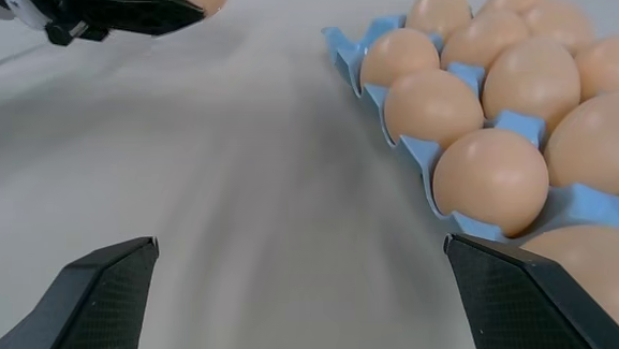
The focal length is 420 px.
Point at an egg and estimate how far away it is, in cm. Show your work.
Pixel: (492, 173)
Edge pixels: (477, 219), (509, 130)
Apparent span = √((509 - 477)² + (219 - 130)²) = 95 px
Physical span ≈ 3.7 cm
Distance from the camera = focal length · physical span / apparent span = 420 · 3.7 / 95 = 16.4 cm
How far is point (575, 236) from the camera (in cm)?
13.3
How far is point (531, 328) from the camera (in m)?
0.070
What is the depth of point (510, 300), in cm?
7.7
